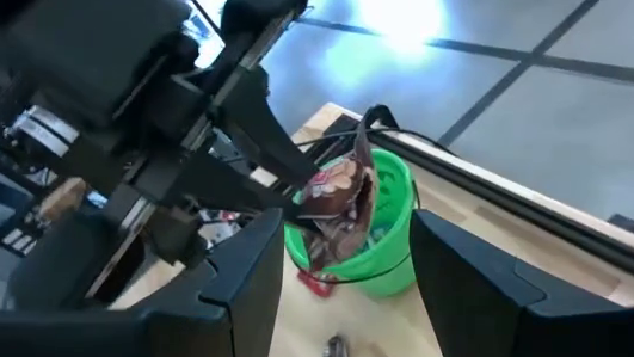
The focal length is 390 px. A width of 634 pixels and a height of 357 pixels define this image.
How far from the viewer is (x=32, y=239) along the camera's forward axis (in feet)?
5.21

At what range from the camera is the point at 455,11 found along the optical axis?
251.4cm

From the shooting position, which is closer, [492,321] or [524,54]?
[492,321]

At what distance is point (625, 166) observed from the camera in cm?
127.6

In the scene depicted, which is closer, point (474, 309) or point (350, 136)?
point (474, 309)

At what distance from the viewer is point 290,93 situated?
117.32 inches

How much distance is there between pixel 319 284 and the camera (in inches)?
22.23

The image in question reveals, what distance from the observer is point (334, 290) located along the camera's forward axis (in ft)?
1.80

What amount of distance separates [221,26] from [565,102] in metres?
1.78

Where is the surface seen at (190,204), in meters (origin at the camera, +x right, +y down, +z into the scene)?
(-0.055, 0.011, 0.170)

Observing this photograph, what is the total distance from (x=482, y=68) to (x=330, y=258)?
2.11 meters

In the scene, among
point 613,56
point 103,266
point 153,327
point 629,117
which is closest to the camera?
point 153,327

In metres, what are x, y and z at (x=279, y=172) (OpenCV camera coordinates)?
(-0.017, -0.003, 0.182)

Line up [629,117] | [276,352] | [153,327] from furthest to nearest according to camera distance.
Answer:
[629,117], [276,352], [153,327]

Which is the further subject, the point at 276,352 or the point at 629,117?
the point at 629,117

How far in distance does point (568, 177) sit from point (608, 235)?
3.724ft

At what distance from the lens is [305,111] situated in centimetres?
266.4

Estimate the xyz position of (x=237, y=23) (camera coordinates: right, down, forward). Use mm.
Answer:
(-37, -72, 178)

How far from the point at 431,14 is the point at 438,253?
114.72 inches

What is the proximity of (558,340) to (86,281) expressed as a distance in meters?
0.15

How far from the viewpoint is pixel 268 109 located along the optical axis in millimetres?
176

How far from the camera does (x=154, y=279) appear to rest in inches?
31.12

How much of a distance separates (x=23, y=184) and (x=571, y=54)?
2.42 metres
